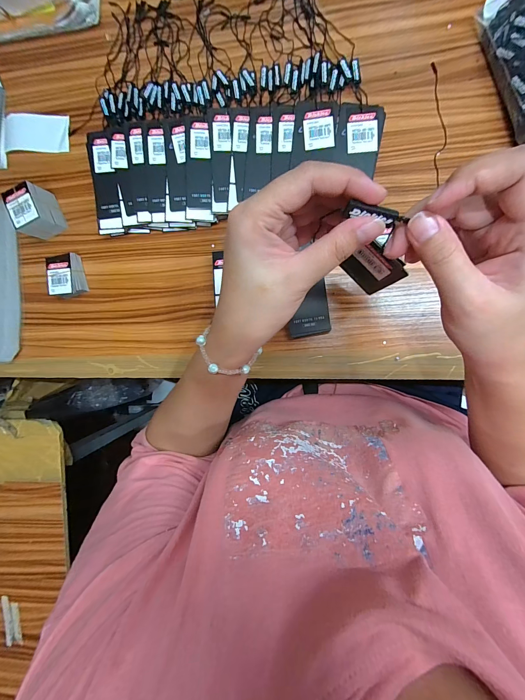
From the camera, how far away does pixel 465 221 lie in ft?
0.508

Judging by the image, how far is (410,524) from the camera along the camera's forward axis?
0.202m

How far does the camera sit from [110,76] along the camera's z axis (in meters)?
0.403

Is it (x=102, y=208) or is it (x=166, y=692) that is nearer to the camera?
(x=166, y=692)

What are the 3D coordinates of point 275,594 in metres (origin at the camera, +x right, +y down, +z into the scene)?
(0.007, 0.138, 0.168)

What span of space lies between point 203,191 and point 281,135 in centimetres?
11.2

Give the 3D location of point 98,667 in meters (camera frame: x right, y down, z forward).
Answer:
(-0.078, 0.150, 0.141)

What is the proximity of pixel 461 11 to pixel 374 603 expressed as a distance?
22.13 inches

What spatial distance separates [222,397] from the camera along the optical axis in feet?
0.853

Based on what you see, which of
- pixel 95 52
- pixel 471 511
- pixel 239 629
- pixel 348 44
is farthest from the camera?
pixel 95 52

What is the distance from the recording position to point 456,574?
0.557ft

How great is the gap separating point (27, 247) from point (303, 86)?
43.0 centimetres

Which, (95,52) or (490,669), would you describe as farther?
(95,52)

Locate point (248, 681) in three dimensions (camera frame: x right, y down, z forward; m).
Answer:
(-0.006, 0.152, 0.136)

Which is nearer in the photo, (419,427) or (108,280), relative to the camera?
(419,427)

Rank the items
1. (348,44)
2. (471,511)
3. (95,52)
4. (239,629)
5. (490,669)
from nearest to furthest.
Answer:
(490,669)
(239,629)
(471,511)
(348,44)
(95,52)

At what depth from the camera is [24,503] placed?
1.506ft

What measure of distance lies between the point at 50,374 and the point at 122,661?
0.410 metres

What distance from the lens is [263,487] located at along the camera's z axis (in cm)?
23.2

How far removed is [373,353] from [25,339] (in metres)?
0.490

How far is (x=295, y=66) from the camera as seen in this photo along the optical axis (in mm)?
363

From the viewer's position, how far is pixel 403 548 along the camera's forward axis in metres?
0.169

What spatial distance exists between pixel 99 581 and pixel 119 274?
350 millimetres
